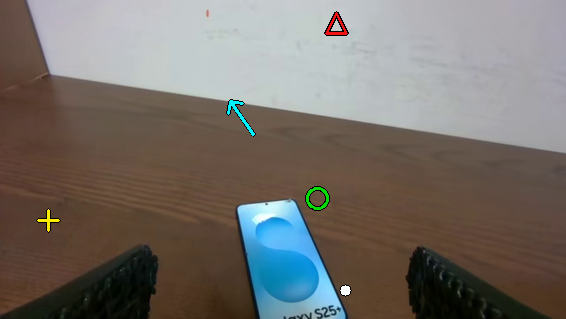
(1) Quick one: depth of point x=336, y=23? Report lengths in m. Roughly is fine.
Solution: 0.52 m
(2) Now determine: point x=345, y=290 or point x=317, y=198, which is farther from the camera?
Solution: point x=317, y=198
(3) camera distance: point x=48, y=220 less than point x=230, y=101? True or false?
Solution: true
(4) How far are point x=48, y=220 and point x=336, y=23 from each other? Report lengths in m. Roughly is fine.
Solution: 0.51 m
